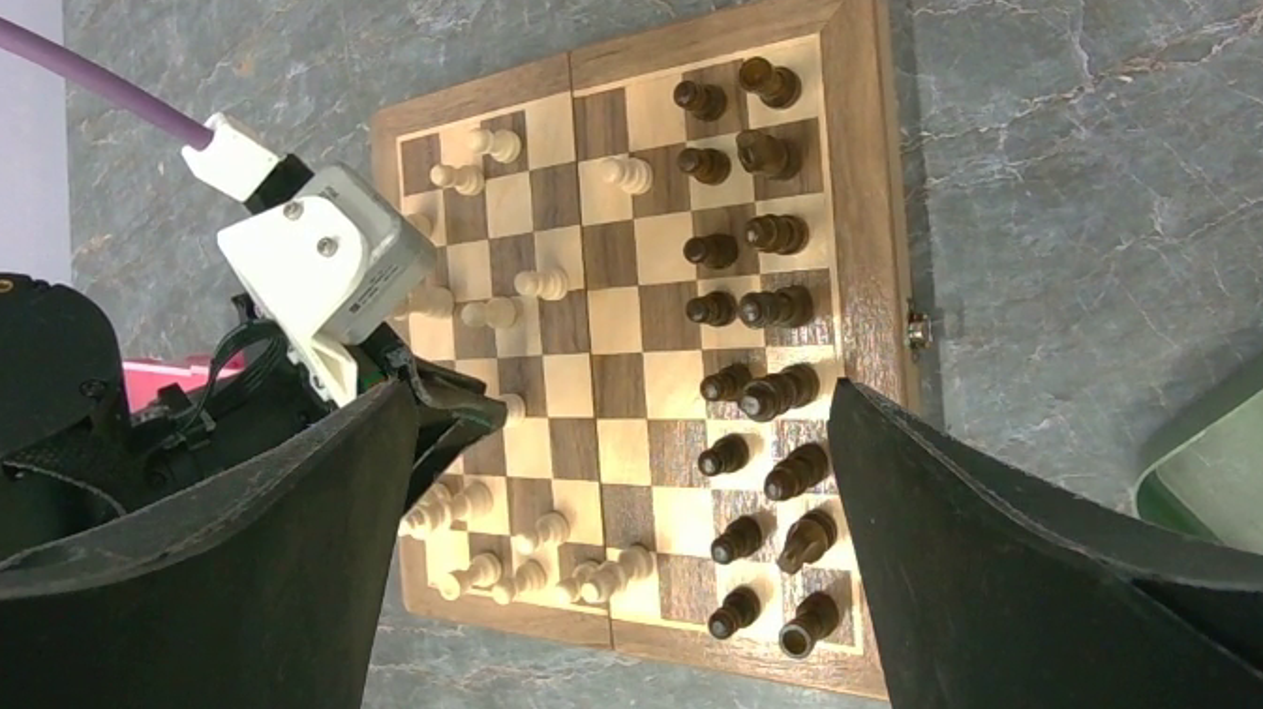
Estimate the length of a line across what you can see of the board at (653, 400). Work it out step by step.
Physical size ≈ 28.5 cm
Edges: (630, 38), (670, 659)
Size in pixels = √((670 − 630)² + (659 − 38)²) = 622 px
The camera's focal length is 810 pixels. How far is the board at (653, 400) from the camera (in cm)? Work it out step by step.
Depth = focal length × physical size ÷ size in pixels = 810 × 28.5 ÷ 622 = 37.1 cm
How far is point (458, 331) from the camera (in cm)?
43.1
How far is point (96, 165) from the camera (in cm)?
67.5
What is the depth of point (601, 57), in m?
0.38
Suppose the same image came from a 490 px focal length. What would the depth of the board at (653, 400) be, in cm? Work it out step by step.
Depth = focal length × physical size ÷ size in pixels = 490 × 28.5 ÷ 622 = 22.5 cm
